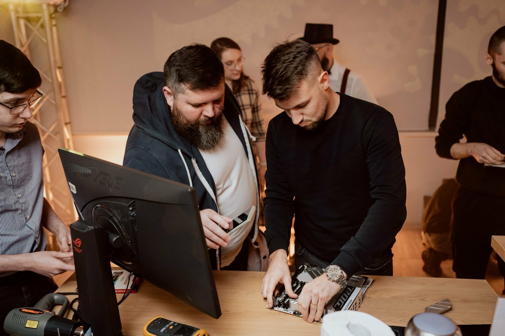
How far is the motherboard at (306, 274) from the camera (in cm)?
115.8
